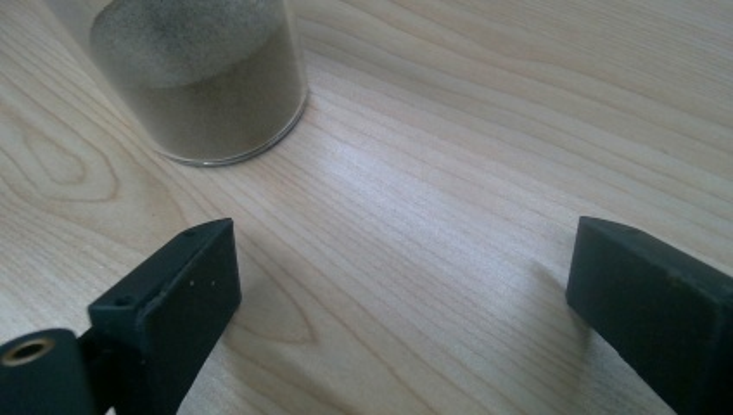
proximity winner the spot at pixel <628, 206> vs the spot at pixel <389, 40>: The spot at pixel <628, 206>.
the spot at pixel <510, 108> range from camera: 125 mm.
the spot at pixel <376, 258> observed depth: 100 mm.
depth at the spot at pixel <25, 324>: 92 mm.
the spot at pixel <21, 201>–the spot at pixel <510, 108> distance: 153 mm.
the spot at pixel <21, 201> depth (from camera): 109 mm.
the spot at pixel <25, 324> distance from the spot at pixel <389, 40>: 141 mm.
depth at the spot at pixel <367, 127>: 122 mm.
